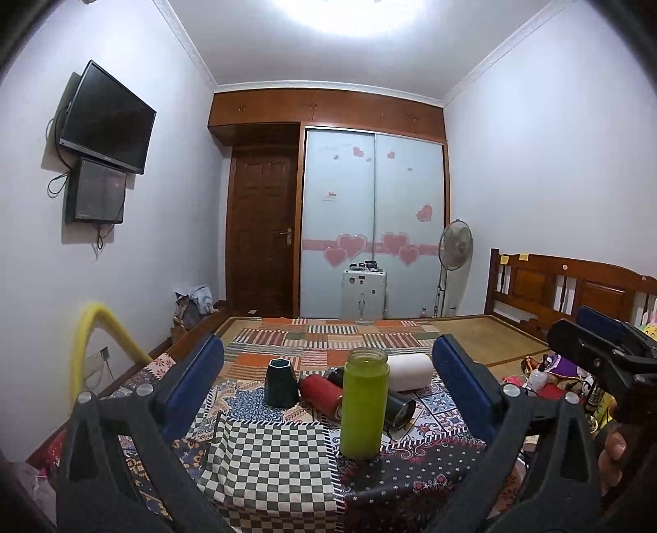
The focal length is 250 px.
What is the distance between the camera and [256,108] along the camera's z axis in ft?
7.113

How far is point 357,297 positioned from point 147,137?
1.968 metres

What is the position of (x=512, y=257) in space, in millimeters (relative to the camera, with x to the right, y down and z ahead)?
(1286, -48, 1425)

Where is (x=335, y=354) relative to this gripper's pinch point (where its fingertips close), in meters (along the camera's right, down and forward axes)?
(0.032, 0.379, 0.981)

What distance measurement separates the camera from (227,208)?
288.3cm

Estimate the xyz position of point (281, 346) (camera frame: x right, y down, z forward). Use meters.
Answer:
(-0.230, 0.400, 1.169)

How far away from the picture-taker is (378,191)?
2367 mm

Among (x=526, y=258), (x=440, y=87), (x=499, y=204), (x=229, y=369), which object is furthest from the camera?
(x=440, y=87)

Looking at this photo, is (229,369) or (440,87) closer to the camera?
(229,369)

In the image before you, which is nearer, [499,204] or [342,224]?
[499,204]

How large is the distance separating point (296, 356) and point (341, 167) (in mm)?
1872

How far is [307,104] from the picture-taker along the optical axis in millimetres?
2196

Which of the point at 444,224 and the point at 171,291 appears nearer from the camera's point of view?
the point at 171,291

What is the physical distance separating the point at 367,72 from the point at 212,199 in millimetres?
2160

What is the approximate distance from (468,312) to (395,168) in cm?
155.9

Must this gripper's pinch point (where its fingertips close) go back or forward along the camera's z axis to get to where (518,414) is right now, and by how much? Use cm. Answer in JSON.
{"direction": "back", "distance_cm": 7.8}

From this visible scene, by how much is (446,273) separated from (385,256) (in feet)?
2.030

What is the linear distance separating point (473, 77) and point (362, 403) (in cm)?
262.4

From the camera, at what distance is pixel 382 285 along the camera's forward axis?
6.711 ft

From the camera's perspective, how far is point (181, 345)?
2.775 feet

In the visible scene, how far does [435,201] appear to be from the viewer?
7.859 feet

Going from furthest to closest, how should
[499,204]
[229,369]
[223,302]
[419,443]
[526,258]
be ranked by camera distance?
[223,302] → [499,204] → [526,258] → [229,369] → [419,443]

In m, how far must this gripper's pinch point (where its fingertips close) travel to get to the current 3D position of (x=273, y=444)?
0.338

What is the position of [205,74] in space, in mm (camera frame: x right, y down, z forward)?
(-1207, -1857, 1711)

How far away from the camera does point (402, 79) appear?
1.943 m

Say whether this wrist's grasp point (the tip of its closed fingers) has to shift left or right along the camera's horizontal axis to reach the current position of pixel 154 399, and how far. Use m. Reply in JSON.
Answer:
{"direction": "left", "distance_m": 0.059}

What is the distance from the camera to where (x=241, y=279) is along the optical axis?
298.2 cm
